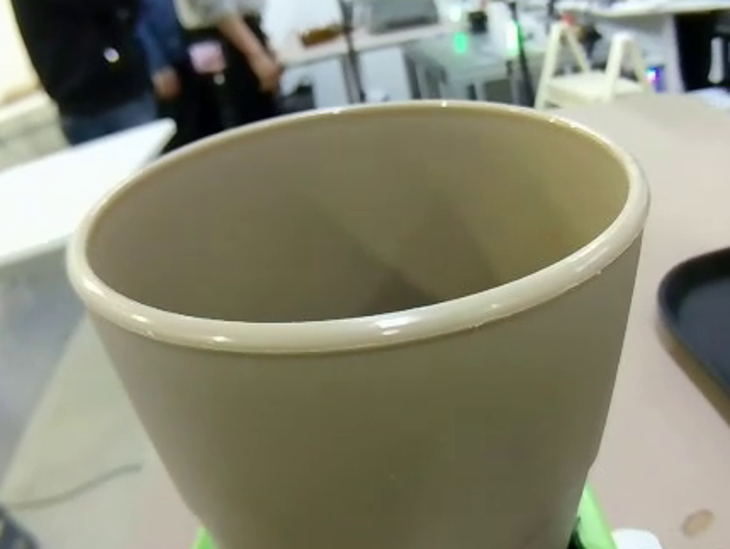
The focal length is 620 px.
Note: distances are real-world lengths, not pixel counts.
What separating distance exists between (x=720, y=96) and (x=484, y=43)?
2.899ft

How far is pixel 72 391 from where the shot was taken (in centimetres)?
188.7

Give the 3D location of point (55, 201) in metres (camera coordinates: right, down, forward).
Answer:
(-0.479, -0.114, 0.878)

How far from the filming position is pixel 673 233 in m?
0.405

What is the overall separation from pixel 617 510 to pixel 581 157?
7.32 inches

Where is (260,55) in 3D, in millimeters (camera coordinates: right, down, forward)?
(-326, -692, 1863)

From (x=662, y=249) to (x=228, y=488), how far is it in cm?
39.0

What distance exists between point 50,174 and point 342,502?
116.5 cm

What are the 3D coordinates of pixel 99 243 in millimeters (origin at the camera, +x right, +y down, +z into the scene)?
(-38, -4, 83)

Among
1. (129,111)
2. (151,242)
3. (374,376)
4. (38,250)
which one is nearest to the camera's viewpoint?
(374,376)

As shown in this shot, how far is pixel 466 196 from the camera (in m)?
0.116

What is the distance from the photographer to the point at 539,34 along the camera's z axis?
1.879 m

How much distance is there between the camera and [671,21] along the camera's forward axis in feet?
6.557

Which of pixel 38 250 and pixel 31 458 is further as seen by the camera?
pixel 31 458

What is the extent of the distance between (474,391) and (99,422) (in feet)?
6.241

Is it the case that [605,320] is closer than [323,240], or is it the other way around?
[605,320]

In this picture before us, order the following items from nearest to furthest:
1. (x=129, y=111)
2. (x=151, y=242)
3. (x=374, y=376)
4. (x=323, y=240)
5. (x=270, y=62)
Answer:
1. (x=374, y=376)
2. (x=151, y=242)
3. (x=323, y=240)
4. (x=129, y=111)
5. (x=270, y=62)

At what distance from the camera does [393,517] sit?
0.067 meters

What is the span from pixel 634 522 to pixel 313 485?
0.204 metres

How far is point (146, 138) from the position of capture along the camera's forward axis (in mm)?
1113

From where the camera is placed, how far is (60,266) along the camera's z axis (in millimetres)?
742

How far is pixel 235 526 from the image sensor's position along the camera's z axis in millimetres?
74

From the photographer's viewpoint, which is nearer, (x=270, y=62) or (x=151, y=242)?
(x=151, y=242)
